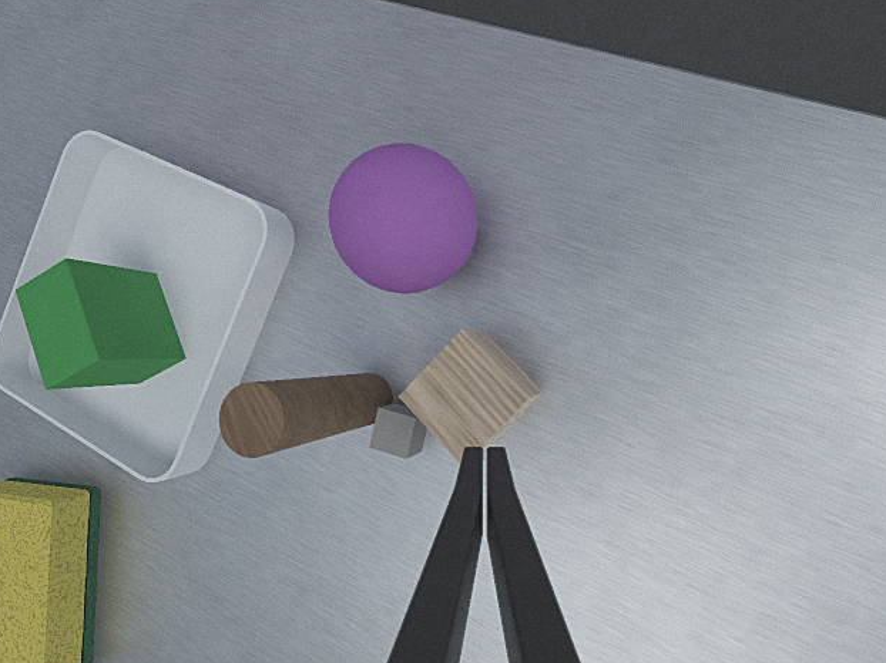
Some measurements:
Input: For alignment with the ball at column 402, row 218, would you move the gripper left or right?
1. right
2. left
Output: 2
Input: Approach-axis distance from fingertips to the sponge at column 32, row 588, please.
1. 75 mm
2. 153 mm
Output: 1
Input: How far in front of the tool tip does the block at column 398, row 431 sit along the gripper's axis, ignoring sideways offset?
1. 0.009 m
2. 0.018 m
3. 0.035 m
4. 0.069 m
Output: 4
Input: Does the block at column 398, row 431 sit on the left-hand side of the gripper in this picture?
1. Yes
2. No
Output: 1
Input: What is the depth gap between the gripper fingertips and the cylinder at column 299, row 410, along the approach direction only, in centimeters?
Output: 2.3 cm.
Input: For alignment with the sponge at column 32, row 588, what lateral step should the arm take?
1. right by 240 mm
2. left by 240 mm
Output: 2
